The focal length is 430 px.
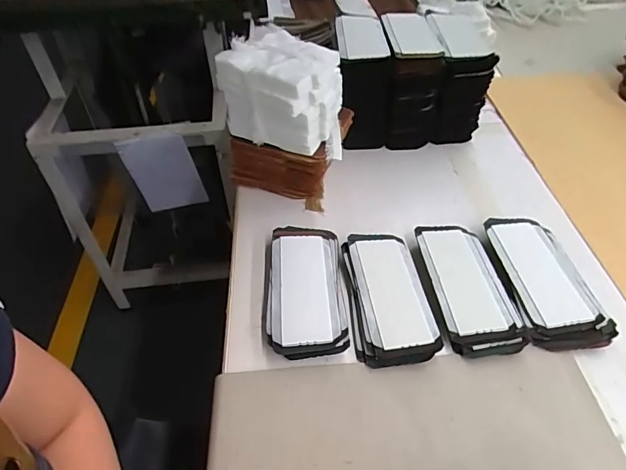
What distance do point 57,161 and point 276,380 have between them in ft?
2.478

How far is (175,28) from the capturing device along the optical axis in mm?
887

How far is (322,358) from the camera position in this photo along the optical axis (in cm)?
44.4

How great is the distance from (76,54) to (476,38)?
90.6 centimetres

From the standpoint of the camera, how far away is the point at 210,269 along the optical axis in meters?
1.233

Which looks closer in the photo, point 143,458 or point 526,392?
point 526,392

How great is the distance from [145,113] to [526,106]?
859mm

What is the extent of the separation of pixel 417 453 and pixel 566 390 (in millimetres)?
166

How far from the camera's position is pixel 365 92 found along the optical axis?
61.4cm

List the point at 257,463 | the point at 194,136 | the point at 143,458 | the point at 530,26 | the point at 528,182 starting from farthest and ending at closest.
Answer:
the point at 530,26
the point at 194,136
the point at 528,182
the point at 143,458
the point at 257,463

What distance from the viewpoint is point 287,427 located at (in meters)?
0.404

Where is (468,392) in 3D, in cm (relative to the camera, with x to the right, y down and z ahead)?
(15.3, 15.5, 42.6)

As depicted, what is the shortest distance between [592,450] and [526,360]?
0.298 ft

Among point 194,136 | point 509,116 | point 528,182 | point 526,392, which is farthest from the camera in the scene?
point 194,136

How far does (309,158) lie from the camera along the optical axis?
548 millimetres

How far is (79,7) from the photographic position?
2.732 ft

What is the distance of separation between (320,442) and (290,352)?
89 mm

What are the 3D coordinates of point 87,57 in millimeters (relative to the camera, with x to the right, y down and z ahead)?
(-522, -410, 1002)

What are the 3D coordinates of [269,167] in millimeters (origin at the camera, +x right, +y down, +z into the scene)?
(-57, -89, 571)

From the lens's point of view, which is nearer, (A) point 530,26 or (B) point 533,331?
(B) point 533,331

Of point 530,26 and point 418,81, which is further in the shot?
point 530,26

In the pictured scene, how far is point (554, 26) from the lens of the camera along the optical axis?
3.425 feet

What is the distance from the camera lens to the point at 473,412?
16.29 inches
